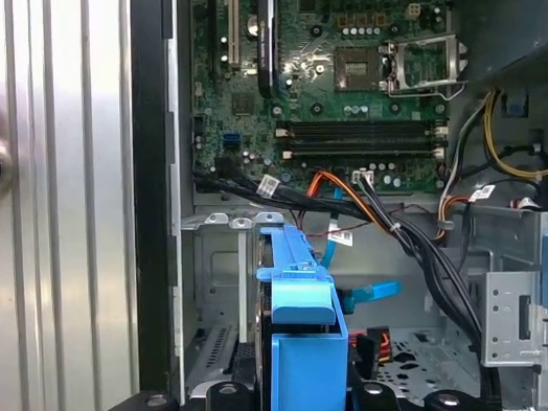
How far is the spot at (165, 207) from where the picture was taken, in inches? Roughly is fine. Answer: 10in
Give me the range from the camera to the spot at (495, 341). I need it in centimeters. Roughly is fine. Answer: 26cm
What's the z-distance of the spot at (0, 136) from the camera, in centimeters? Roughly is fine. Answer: 42cm
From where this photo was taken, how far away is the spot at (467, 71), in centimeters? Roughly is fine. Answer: 37cm
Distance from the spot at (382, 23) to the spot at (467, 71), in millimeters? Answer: 90mm
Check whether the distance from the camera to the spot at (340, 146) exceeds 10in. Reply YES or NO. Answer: YES
